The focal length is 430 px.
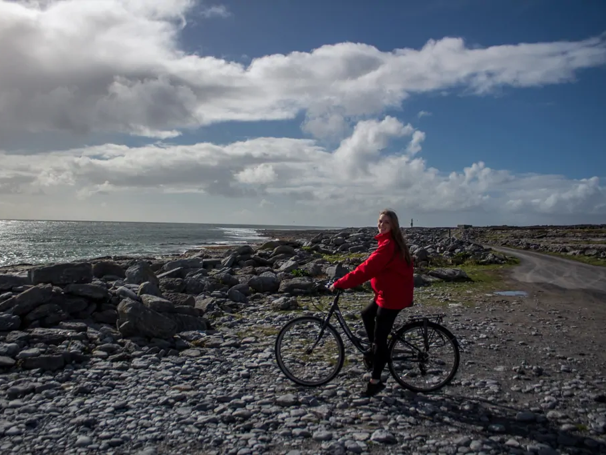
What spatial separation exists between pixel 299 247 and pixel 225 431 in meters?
37.2

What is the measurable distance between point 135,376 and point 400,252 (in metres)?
5.59

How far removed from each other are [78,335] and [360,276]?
23.3 ft

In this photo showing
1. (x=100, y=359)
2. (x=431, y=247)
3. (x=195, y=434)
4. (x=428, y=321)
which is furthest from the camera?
(x=431, y=247)

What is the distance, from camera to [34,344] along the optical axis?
31.7ft

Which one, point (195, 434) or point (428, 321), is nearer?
point (195, 434)

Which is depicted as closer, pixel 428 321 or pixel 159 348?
pixel 428 321

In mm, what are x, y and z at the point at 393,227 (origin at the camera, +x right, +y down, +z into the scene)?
(1536, 4, 7280)

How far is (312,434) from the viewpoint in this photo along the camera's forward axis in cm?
615

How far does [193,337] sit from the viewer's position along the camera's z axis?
36.0ft

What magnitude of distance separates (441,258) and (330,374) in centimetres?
2482

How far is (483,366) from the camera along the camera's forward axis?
883 centimetres

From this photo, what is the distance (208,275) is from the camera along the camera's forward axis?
71.6ft

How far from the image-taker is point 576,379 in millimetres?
8086

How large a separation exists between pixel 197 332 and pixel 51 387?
3893 mm

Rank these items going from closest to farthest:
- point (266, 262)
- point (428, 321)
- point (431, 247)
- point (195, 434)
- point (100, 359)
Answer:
point (195, 434) → point (428, 321) → point (100, 359) → point (266, 262) → point (431, 247)

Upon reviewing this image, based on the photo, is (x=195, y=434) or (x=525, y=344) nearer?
(x=195, y=434)

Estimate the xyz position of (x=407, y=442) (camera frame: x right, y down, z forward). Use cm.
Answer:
(144, 295, 589)

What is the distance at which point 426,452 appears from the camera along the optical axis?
5.64m

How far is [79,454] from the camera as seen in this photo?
5712 mm

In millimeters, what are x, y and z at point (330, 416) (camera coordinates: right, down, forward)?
(426, 2944, 6695)

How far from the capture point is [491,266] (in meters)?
27.6

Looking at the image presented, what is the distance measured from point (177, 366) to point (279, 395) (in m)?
2.67
